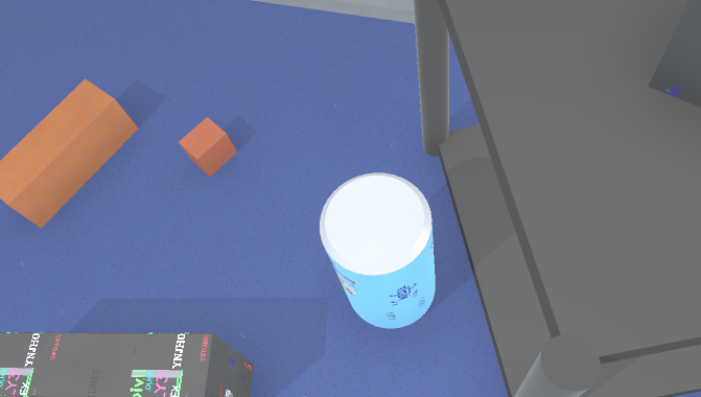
<question>Order the box at x=102, y=374 and point x=107, y=306 by distance to the camera: which is closest?</question>
<answer>the box at x=102, y=374</answer>
<question>How far is the block at x=61, y=154 located from point x=511, y=300? I need it in centimeters.</question>
<answer>about 38.3 cm</answer>
<question>Point x=195, y=28 or the can at x=381, y=248: which one is farther away from the camera?</question>
<answer>point x=195, y=28</answer>
<question>Is the distance from the camera to point x=244, y=180 smaller than the distance from the camera to point x=404, y=266?</question>
<answer>no</answer>
<question>What depth does the camera see the block at x=61, y=154 at? I need it in centimeters.</question>
<answer>about 50.6 cm</answer>
<question>how far between the box at x=102, y=374 and the can at x=381, y=248
I need it in centimeters.</question>
<answer>about 18.9 cm</answer>
